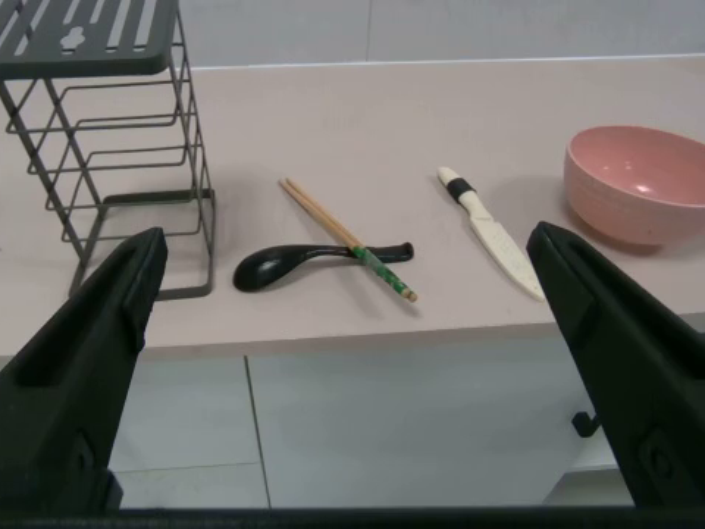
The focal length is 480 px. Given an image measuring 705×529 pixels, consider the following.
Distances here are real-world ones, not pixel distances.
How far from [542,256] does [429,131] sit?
22.04 inches

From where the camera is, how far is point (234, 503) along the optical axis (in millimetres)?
589

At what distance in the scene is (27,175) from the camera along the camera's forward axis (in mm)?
537

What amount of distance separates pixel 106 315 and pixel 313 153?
524 mm

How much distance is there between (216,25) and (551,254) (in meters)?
0.801

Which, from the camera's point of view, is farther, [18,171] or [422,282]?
[18,171]

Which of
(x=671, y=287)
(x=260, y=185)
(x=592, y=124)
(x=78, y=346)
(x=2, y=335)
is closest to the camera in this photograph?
(x=78, y=346)

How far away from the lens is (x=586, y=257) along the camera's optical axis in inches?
4.49

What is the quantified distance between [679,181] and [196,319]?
483mm

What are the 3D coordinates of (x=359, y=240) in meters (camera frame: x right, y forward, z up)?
(0.005, 0.468, 0.024)

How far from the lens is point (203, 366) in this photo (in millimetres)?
391

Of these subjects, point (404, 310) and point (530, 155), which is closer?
point (404, 310)

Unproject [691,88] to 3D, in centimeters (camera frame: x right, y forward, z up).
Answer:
(53.7, 80.6, 27.9)

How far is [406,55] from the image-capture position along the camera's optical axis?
847 millimetres

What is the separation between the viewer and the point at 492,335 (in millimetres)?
395

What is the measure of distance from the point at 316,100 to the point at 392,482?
542 millimetres

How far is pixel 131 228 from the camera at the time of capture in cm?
46.4

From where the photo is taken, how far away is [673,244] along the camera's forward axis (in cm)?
48.2

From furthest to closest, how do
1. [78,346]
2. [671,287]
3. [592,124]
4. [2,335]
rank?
[592,124], [671,287], [2,335], [78,346]

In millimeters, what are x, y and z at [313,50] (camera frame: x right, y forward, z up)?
(-68, 820, 364)

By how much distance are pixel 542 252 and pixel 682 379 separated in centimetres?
4.9

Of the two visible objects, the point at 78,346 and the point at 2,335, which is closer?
the point at 78,346

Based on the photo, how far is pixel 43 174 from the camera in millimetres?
352
